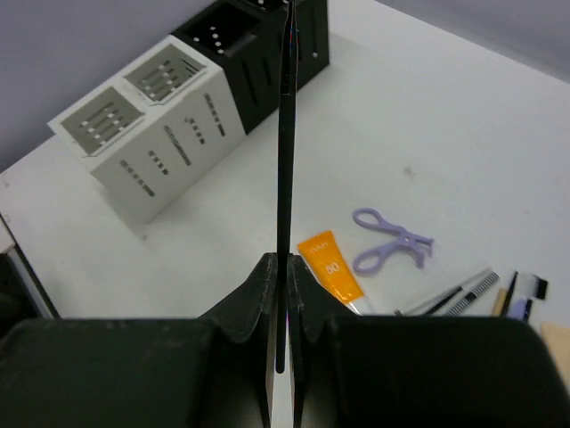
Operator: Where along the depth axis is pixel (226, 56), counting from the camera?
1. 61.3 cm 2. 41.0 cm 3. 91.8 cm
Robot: 2.
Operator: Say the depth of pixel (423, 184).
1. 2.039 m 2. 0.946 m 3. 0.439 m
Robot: 3.
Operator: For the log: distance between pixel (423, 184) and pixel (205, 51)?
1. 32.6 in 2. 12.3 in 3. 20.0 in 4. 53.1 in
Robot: 2.
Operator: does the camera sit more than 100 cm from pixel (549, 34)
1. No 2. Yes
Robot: 1.
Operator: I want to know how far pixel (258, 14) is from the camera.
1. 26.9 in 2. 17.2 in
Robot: 2.
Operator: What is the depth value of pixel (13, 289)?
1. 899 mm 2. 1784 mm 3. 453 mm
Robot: 3.
